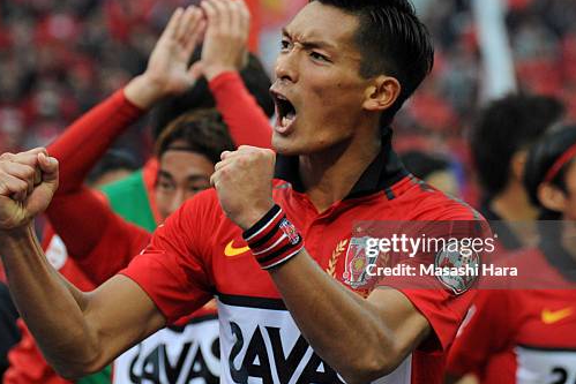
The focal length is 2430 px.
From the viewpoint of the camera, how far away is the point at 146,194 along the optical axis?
900 cm

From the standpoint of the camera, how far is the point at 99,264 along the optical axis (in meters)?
7.76

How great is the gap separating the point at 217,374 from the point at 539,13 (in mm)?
28599

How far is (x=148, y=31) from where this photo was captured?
34.3 metres

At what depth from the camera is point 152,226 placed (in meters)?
8.91

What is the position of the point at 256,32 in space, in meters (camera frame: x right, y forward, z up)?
(-0.12, 9.12, 0.60)

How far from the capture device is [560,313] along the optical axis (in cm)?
840

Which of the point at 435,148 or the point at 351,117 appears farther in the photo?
the point at 435,148

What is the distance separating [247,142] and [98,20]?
2757 cm

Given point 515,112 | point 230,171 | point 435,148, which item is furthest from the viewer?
point 435,148

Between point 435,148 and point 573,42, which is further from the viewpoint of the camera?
point 573,42

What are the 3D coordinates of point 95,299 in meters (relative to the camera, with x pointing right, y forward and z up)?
(-0.46, 5.85, -0.26)

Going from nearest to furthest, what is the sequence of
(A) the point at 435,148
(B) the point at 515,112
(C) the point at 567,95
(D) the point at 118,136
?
1. (D) the point at 118,136
2. (B) the point at 515,112
3. (A) the point at 435,148
4. (C) the point at 567,95

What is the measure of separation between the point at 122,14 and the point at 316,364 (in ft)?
97.5

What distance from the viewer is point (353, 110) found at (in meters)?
6.08

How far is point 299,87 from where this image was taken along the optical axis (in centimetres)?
594

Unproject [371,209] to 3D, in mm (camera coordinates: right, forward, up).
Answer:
(209, 6125, -44)

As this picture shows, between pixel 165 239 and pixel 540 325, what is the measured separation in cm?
240

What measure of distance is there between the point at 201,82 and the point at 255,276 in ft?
9.77

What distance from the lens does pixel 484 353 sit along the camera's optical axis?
8519 millimetres

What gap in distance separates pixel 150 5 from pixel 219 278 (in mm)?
29738

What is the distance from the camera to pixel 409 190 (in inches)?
245

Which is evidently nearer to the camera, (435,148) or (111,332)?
(111,332)
